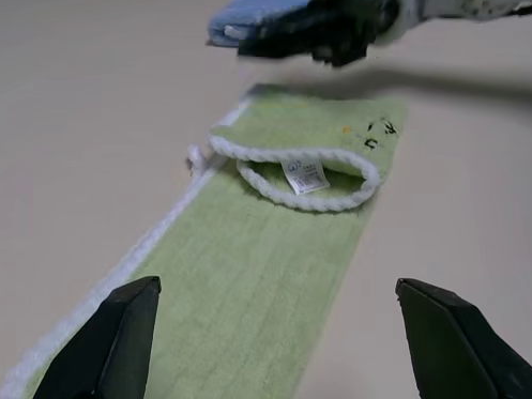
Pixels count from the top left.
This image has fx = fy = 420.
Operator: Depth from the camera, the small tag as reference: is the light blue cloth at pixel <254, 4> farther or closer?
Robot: farther
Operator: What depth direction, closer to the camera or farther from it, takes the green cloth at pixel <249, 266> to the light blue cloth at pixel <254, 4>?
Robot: farther
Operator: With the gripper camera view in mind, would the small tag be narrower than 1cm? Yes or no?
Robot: no
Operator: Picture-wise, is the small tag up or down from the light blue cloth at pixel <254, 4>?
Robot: down
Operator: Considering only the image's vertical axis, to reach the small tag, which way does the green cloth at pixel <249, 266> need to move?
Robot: up
